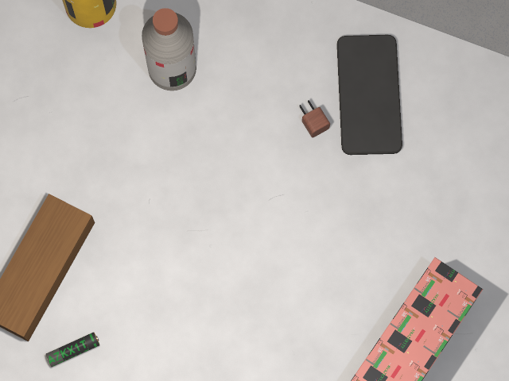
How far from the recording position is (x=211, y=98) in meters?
1.865

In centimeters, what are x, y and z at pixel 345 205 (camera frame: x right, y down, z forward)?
(11.6, 2.0, 183.0)

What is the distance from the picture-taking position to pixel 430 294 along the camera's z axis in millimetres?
1726

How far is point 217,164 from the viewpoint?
6.046ft

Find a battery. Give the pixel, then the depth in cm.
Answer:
[72, 349], 176.3 cm

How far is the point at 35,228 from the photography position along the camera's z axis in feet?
5.840

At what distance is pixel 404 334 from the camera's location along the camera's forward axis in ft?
5.622

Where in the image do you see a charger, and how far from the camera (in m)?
(315,121), 1.831 m

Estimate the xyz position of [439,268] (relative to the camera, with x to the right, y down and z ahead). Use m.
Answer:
(0.223, 0.094, 1.734)

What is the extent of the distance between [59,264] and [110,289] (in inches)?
2.98

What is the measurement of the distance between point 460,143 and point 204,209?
34.1cm

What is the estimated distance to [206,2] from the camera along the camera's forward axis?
1899mm

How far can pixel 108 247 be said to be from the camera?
1.814 m

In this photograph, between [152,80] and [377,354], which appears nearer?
[377,354]

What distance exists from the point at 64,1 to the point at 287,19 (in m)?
0.293

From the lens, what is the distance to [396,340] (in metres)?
1.712

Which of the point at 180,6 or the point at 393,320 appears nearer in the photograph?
the point at 393,320

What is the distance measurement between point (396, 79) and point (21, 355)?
593mm
